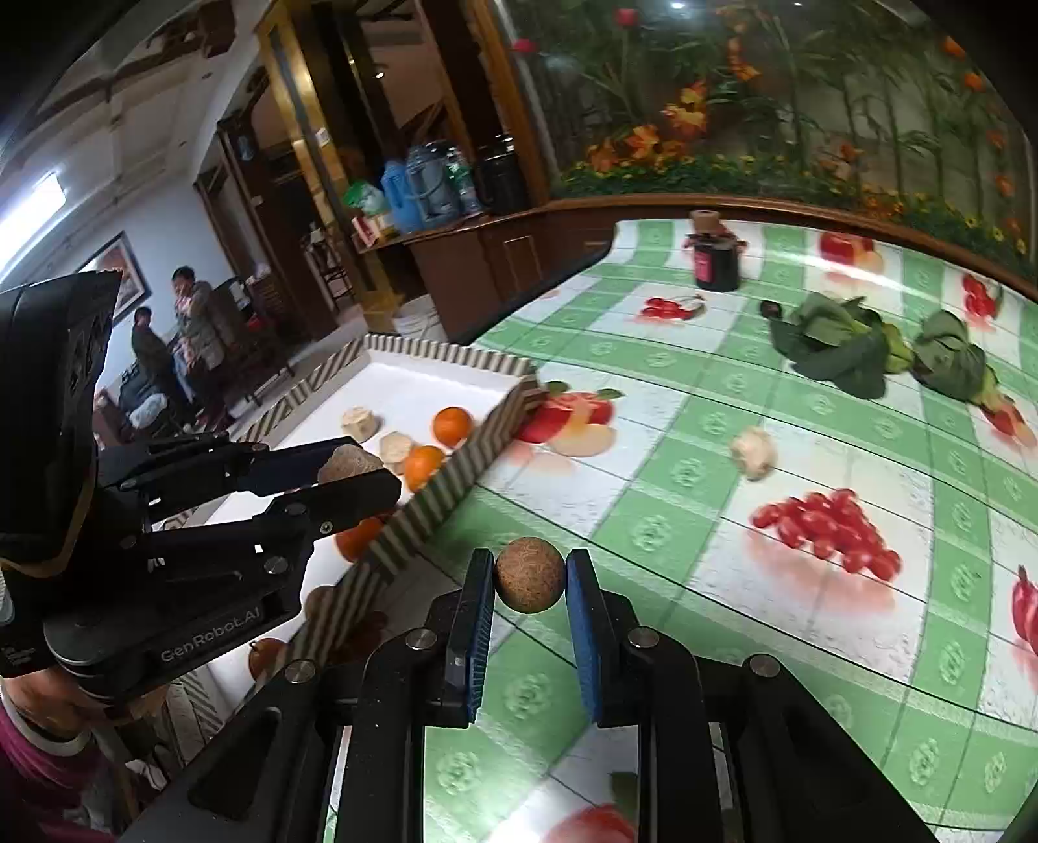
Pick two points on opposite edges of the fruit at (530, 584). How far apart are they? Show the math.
Actual span ≈ 2.3 cm
Edges: (530, 537), (530, 614)
Span in pixels = 614 - 537 = 77 px
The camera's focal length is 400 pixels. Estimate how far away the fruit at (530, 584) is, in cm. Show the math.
Depth = focal length × actual span / span in pixels = 400 × 2.3 / 77 = 11.9 cm
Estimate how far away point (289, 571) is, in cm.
9.7
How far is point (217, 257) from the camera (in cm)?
316.1
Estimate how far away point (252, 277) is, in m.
3.071
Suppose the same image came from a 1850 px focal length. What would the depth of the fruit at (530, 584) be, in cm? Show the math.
Depth = focal length × actual span / span in pixels = 1850 × 2.3 / 77 = 55.3 cm
